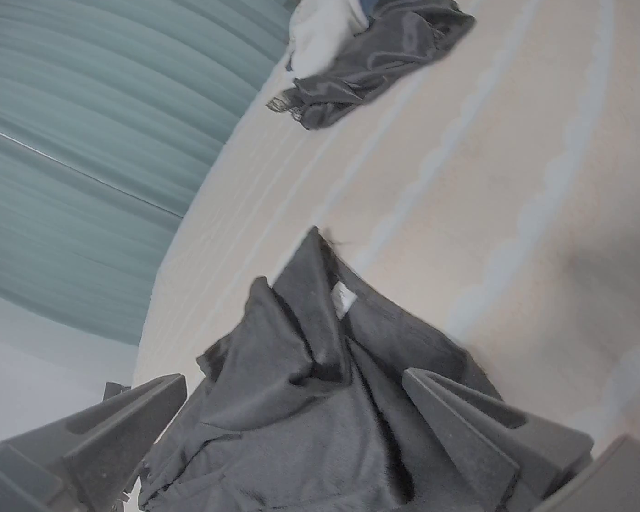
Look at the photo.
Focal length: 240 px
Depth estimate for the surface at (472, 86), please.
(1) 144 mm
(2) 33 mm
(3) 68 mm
1
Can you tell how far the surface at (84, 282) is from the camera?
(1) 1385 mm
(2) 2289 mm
1
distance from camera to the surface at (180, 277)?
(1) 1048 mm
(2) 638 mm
2
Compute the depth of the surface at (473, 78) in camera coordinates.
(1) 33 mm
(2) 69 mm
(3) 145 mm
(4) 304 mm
3
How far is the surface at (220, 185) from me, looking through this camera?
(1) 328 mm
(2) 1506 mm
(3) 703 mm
3
